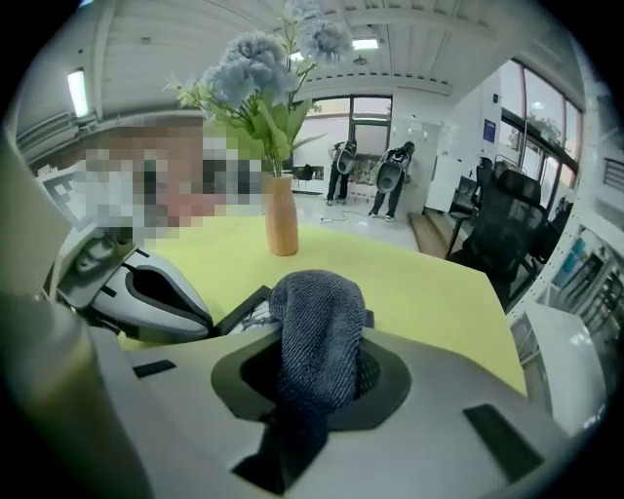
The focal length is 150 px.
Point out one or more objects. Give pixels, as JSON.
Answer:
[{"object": "cloth", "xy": [318, 337]}]

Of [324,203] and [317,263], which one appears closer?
[317,263]

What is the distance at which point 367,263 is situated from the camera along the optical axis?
0.244 metres

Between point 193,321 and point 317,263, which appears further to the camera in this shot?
point 317,263

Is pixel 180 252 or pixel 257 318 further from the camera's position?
pixel 180 252

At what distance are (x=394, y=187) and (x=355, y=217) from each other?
82.8cm

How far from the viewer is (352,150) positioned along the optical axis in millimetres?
2571

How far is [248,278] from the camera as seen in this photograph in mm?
213

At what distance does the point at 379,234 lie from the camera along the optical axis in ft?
6.790

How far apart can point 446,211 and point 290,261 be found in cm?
345.8

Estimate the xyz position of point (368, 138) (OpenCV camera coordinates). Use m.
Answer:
(1.320, -2.598, 2.856)

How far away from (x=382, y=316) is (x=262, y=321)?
0.140 meters

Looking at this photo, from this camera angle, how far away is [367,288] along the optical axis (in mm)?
198

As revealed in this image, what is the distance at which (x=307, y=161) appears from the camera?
3.730 m

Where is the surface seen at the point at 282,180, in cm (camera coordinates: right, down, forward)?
(-4.1, -9.8, 19.5)

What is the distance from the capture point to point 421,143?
1968 millimetres

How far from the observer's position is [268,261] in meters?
0.246

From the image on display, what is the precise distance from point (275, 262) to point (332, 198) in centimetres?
303.2
